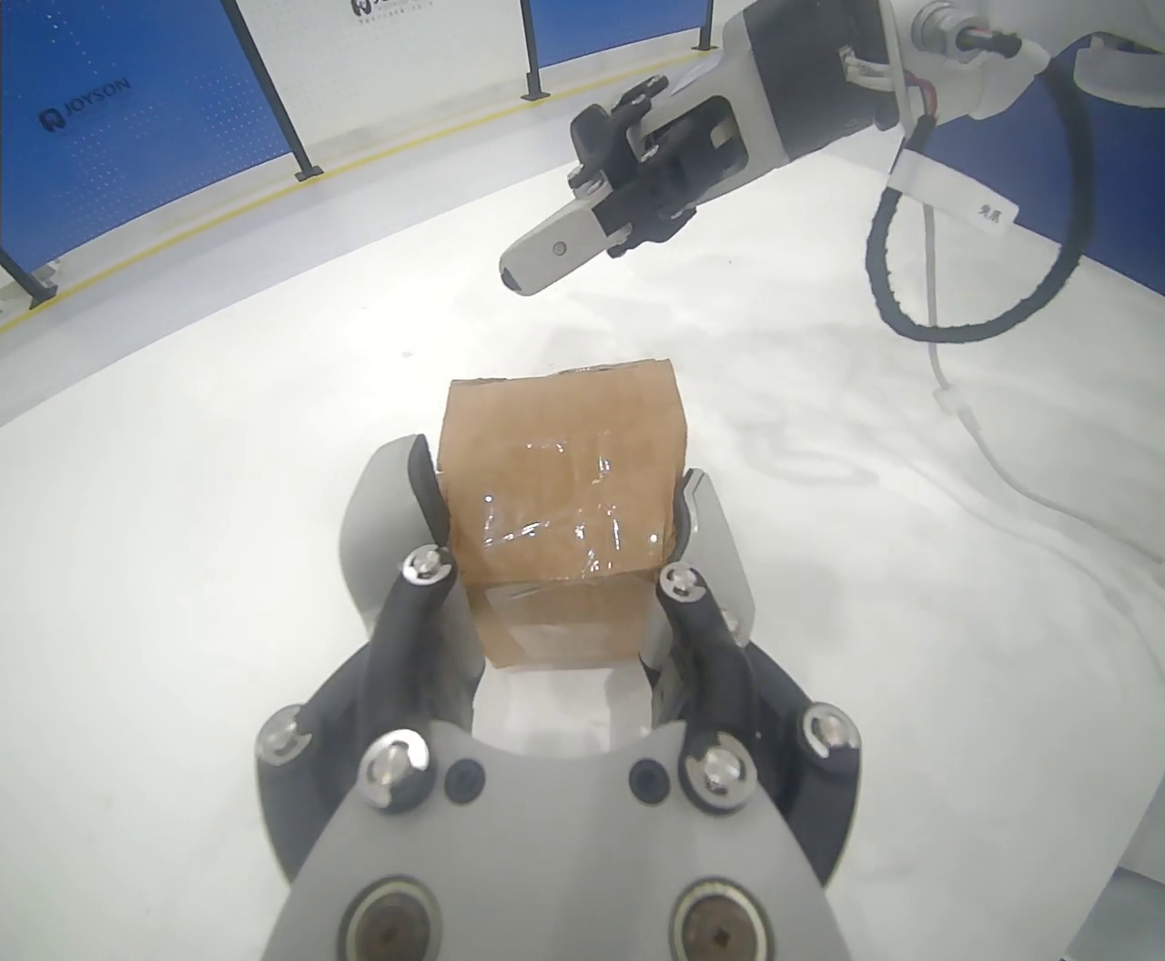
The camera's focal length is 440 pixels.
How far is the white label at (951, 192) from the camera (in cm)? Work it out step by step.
Real span ≈ 3.6 cm
Opposite edges: (894, 166), (1013, 221)
Apparent span = sqrt((1013 - 894)^2 + (221 - 166)^2) = 131 px
Depth = focal length * real span / apparent span = 440 * 3.6 / 131 = 12.1 cm
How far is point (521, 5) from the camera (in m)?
2.281
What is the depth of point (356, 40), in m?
2.036
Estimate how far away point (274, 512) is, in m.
0.241
